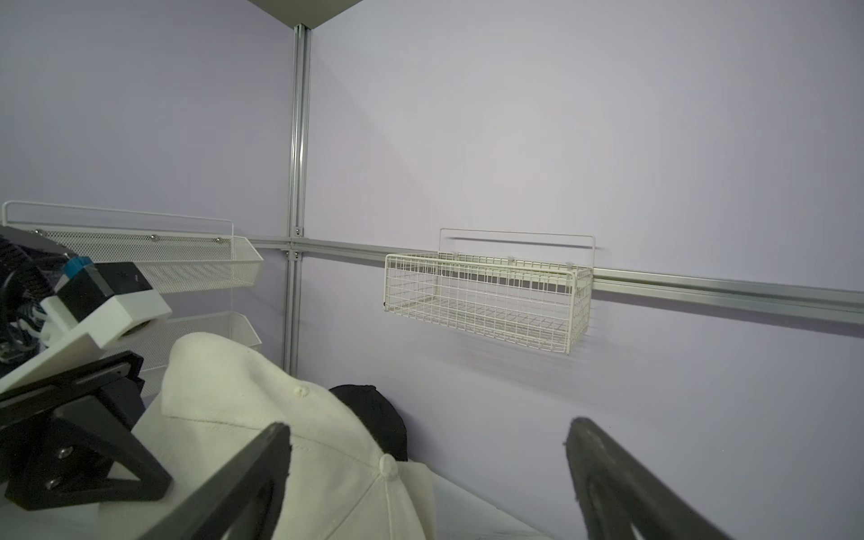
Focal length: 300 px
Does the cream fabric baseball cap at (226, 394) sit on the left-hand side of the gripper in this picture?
yes
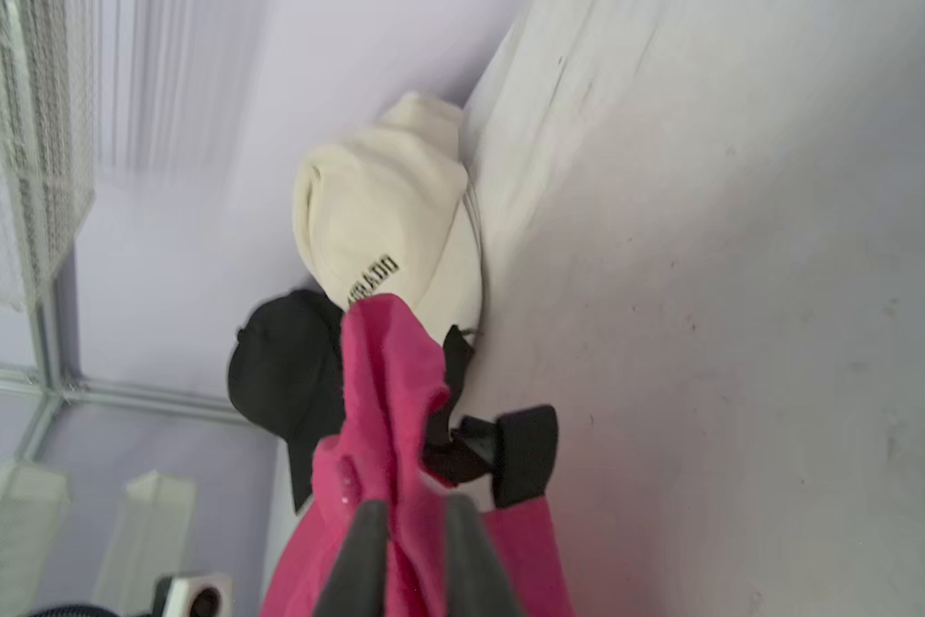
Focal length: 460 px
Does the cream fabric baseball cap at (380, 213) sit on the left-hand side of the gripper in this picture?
yes
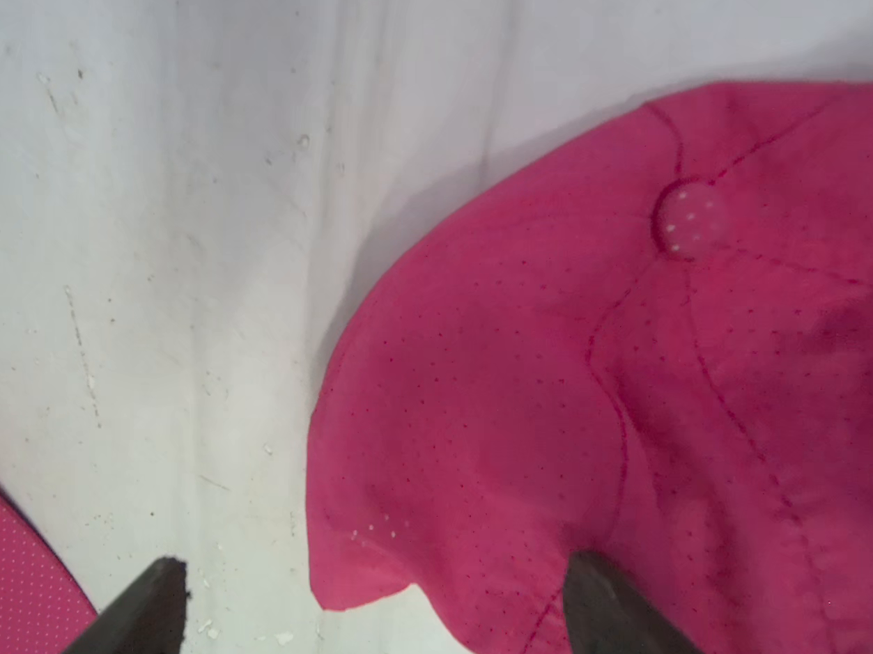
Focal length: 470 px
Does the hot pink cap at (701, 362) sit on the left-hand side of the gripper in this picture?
no
